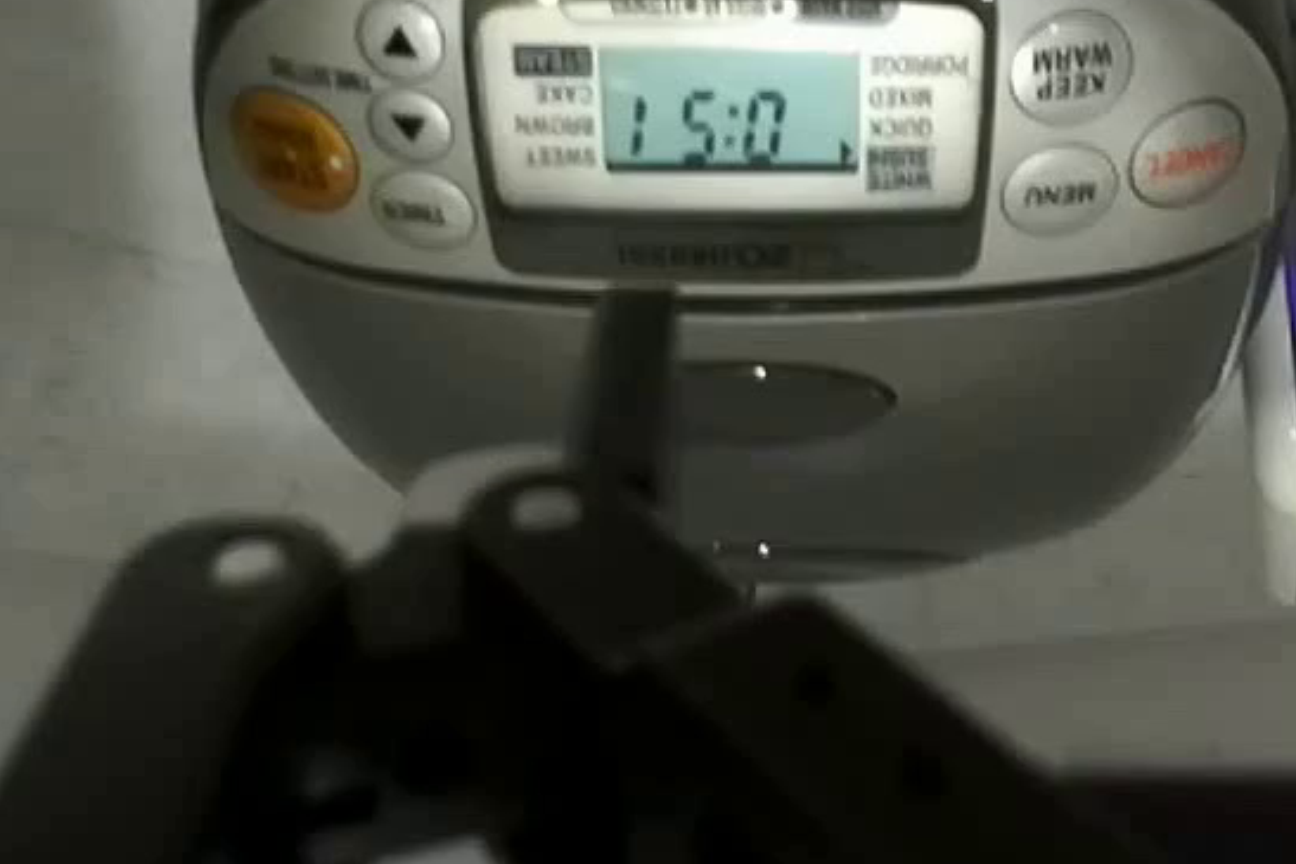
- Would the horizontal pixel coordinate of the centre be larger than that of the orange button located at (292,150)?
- yes
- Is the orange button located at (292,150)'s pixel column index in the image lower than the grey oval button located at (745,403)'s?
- yes
